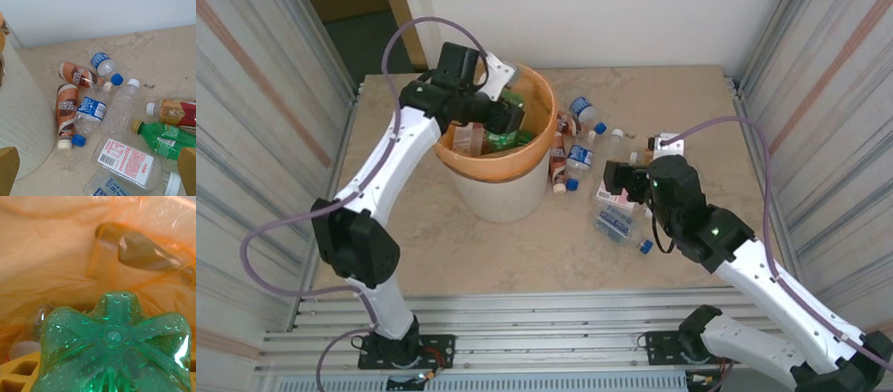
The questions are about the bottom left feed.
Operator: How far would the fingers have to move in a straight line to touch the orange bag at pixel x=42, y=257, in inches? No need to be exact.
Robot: 4 inches in a straight line.
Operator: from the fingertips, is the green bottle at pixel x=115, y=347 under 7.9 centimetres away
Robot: Yes.
